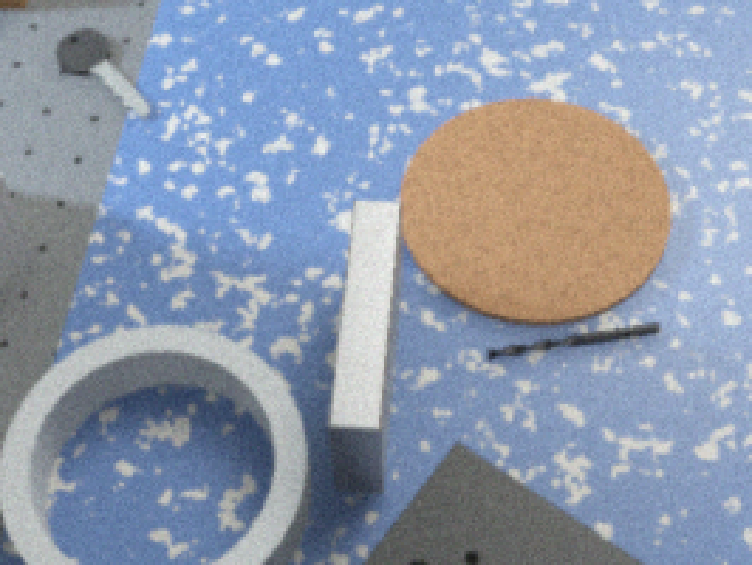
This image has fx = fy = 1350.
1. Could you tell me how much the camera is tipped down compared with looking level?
approx. 59 deg
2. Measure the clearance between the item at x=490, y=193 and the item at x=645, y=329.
approx. 0.006 m
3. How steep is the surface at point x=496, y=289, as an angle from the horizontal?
approx. 0 deg
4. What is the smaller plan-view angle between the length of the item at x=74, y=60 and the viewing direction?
approx. 48 deg
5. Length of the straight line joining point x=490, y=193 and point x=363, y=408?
approx. 0.122 m
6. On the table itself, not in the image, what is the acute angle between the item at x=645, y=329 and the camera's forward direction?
approx. 82 deg
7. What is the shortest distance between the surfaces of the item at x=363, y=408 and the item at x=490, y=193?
approx. 0.008 m
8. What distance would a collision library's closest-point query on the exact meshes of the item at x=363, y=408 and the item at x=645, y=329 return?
approx. 0.030 m
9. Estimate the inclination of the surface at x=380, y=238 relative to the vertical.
approx. 89 deg
